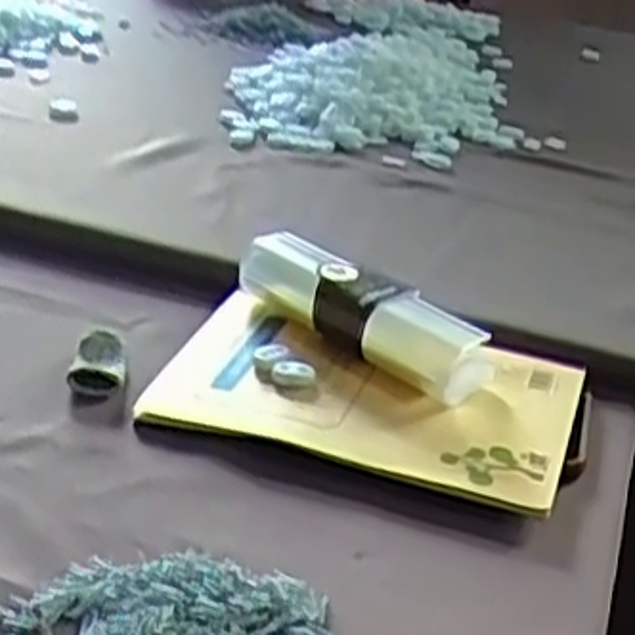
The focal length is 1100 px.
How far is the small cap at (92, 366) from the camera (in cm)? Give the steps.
Endpoints: (97, 327), (97, 397)
Real size ≈ 3.7 cm
Apparent size = 397 - 327 = 70 px
Distance = focal length · real size / apparent size = 1100 · 3.7 / 70 = 58.1 cm
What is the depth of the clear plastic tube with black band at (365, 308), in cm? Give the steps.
Endpoints: (249, 246), (490, 381)
Real size ≈ 15.0 cm
Apparent size = √((490 - 249)² + (381 - 246)²) = 276 px
Distance = focal length · real size / apparent size = 1100 · 15.0 / 276 = 59.8 cm
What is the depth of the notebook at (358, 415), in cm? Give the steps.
Endpoints: (178, 352), (569, 443)
Real size ≈ 21.0 cm
Apparent size = √((569 - 178)² + (443 - 352)²) = 401 px
Distance = focal length · real size / apparent size = 1100 · 21.0 / 401 = 57.6 cm
